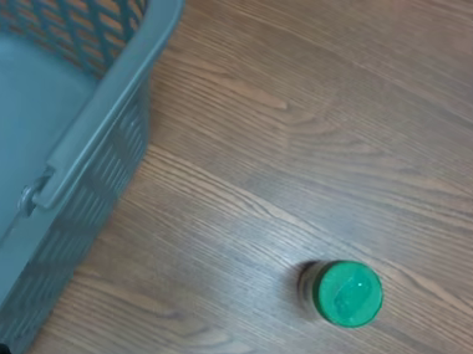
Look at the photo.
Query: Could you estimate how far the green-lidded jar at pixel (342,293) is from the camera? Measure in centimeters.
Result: 39.4 centimetres.
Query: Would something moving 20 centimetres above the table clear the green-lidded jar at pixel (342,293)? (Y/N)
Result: Y.
